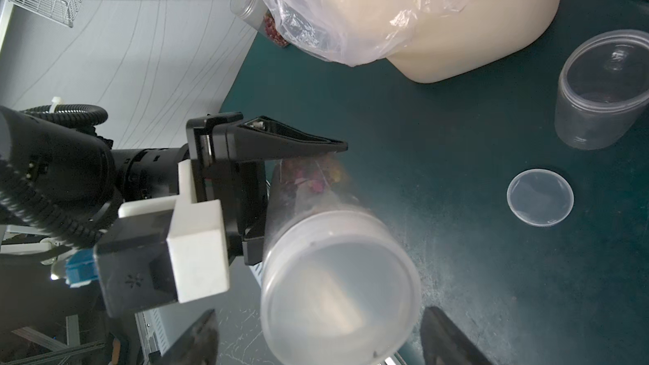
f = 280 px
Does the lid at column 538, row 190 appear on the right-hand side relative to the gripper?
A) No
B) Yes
B)
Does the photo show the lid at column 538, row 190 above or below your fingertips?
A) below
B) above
B)
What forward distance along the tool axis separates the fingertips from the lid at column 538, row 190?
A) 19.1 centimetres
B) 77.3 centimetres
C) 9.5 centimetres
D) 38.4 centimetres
A)
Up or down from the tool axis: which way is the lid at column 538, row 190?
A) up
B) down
B)
